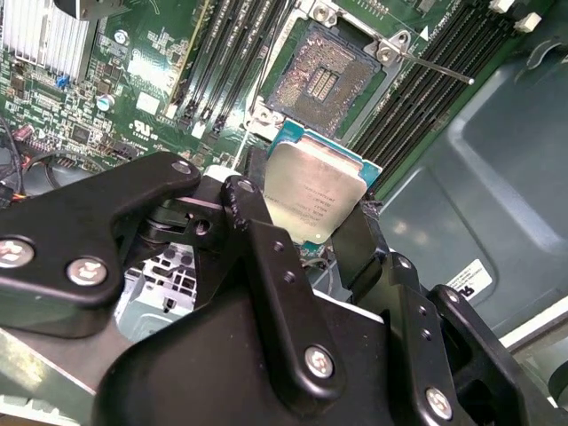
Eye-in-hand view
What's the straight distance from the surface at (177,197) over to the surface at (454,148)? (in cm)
19.7
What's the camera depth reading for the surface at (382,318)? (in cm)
9.7
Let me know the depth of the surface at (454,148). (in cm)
22.9
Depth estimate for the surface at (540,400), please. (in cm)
8.6
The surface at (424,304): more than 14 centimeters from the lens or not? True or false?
false
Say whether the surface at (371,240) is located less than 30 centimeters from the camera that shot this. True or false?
true
